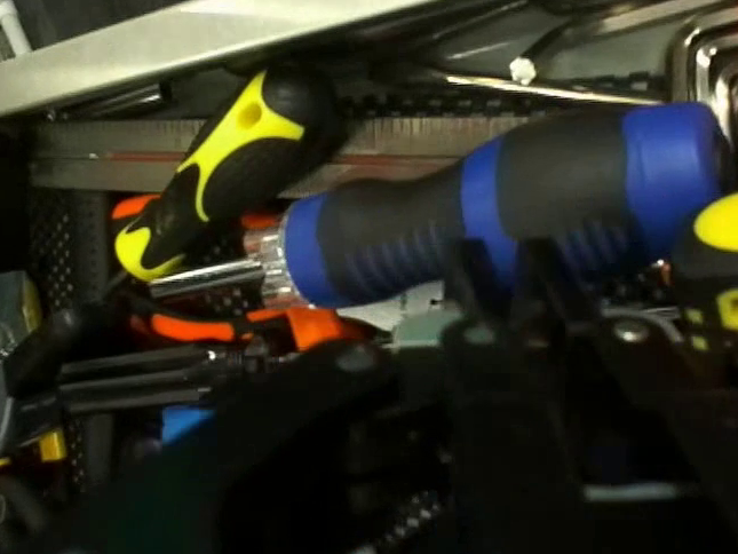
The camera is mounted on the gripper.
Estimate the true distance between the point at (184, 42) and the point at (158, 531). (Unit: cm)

A straight line from the point at (184, 42) to the point at (158, 531) would be 18.5 cm long.

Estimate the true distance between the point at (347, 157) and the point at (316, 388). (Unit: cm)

A straight line from the point at (347, 157) to the point at (316, 388) would be 16.5 cm long.

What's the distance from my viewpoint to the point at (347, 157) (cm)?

The point at (347, 157) lies at roughly 26.8 cm from the camera.

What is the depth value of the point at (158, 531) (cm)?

The point at (158, 531) appears at a camera distance of 8.5 cm.

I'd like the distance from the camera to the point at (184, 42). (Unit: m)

The distance between the lens and the point at (184, 42) is 0.242 m.

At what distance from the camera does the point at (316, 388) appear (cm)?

Relative to the camera, the point at (316, 388) sits at a depth of 11.1 cm.

